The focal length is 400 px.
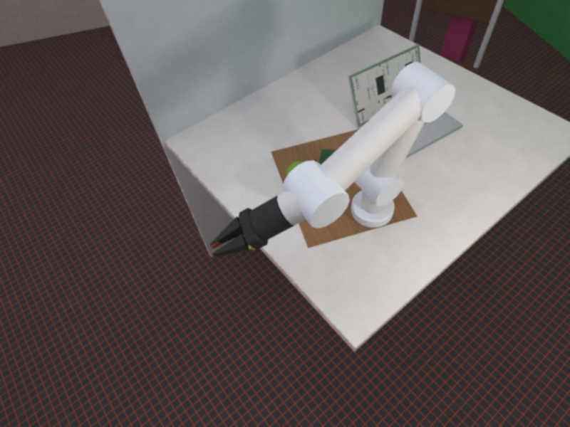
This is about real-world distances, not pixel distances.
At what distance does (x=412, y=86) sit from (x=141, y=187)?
6.393ft

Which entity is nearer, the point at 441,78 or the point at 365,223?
the point at 441,78

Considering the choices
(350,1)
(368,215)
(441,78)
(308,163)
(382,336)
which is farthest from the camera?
(382,336)

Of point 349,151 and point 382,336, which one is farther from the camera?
point 382,336

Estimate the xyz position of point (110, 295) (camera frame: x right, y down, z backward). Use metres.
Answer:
(-0.889, 0.418, -2.012)

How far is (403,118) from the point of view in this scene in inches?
32.93

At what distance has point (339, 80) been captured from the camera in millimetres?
1573

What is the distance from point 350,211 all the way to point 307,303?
857mm

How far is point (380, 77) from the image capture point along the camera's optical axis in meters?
1.349

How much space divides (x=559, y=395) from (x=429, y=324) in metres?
0.555

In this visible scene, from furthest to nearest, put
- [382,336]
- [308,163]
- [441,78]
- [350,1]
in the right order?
1. [382,336]
2. [350,1]
3. [441,78]
4. [308,163]

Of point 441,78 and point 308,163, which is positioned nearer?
point 308,163

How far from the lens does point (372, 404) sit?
1.647m

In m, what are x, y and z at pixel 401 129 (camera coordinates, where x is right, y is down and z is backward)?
(0.248, -0.178, -0.842)

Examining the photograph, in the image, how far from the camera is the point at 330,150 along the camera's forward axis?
1.312 m

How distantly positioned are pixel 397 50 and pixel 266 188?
2.954 ft

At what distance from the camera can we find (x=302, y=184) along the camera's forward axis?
2.530 feet

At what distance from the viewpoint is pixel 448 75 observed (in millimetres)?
1550

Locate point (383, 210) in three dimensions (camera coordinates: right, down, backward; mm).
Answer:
(286, -9, -1148)

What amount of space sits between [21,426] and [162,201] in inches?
49.11

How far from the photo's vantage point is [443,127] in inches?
53.74

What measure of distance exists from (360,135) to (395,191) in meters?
0.300

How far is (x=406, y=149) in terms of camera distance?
0.966 m
